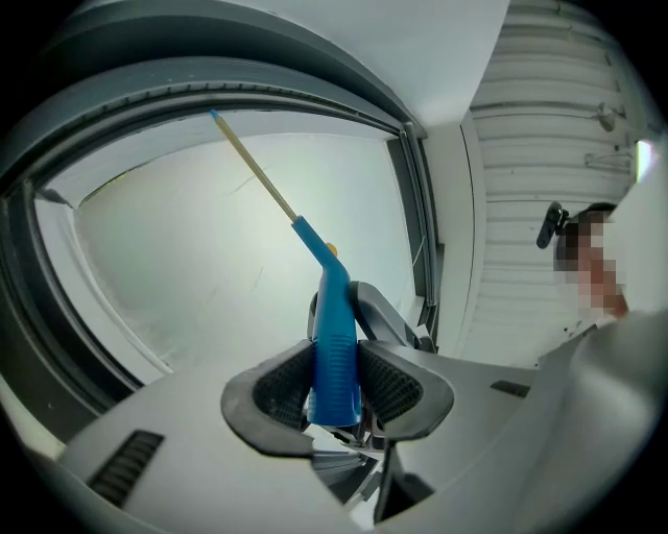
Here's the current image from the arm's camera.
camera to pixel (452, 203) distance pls 1.001 metres.
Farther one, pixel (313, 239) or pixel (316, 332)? Pixel (313, 239).
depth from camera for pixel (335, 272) 0.128 metres.
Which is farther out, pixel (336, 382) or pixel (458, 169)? Pixel (458, 169).
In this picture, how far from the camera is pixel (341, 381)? 0.087 metres.
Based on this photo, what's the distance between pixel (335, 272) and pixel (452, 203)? 1.345 metres.
